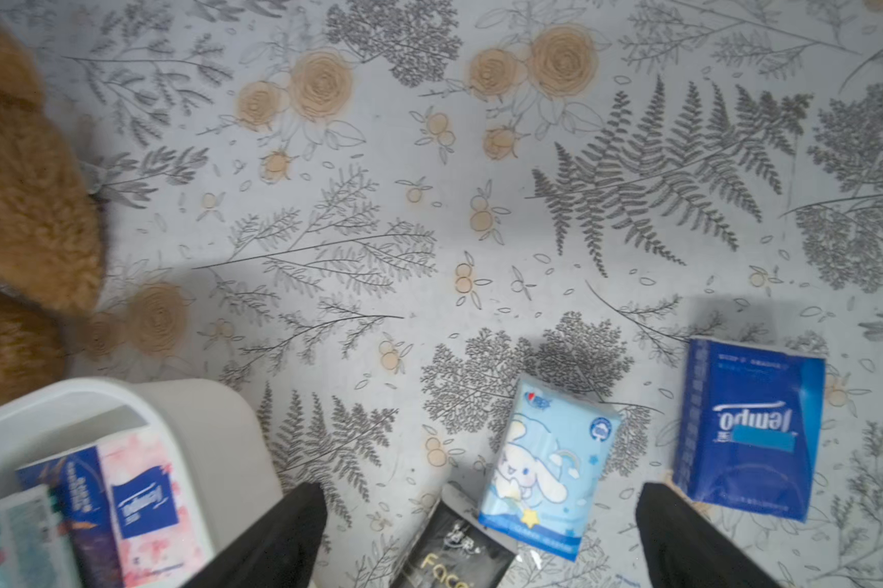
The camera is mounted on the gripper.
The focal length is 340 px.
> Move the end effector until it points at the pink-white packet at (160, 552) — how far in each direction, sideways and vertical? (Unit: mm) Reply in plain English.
It needs 165 mm left and 96 mm down.
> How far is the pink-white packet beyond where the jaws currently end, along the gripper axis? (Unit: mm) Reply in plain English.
The pink-white packet is 41 mm ahead.
